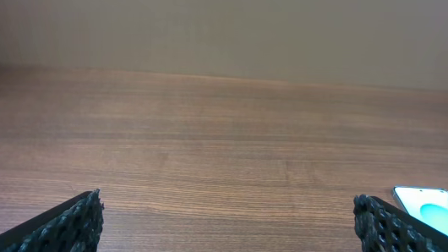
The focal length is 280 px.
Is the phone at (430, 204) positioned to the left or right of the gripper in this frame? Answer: Right for the phone at (430, 204).
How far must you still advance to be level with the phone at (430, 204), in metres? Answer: The phone at (430, 204) is 0.170 metres ahead.
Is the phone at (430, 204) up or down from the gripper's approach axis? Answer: It's down.
